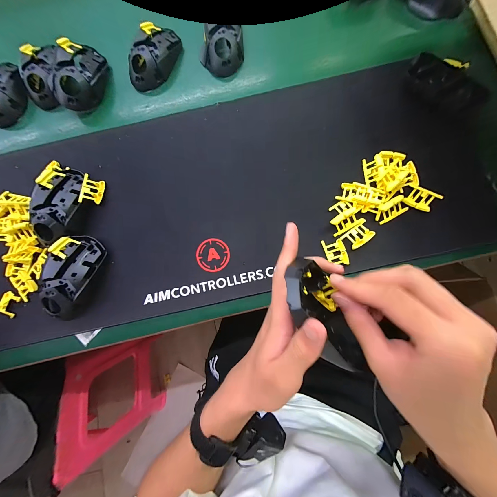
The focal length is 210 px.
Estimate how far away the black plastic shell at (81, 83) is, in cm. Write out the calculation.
Edges: (81, 45), (82, 113)
Real size ≈ 11.2 cm
Size in pixels = √((82 - 81)² + (113 - 45)²) = 68 px
Distance from the camera = focal length · real size / size in pixels = 210 · 11.2 / 68 = 34.6 cm
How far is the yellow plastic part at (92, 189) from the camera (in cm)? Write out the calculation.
Edges: (87, 173), (80, 203)
Real size ≈ 4.5 cm
Size in pixels = √((87 - 80)² + (203 - 173)²) = 31 px
Distance from the camera = focal length · real size / size in pixels = 210 · 4.5 / 31 = 30.5 cm
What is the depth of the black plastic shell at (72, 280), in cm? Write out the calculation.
Edges: (91, 237), (47, 313)
Real size ≈ 12.2 cm
Size in pixels = √((91 - 47)² + (313 - 237)²) = 88 px
Distance from the camera = focal length · real size / size in pixels = 210 · 12.2 / 88 = 29.1 cm
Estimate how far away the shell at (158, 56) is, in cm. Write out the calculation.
Edges: (153, 29), (153, 90)
Real size ≈ 10.2 cm
Size in pixels = 90 - 29 = 61 px
Distance from the camera = focal length · real size / size in pixels = 210 · 10.2 / 61 = 35.1 cm
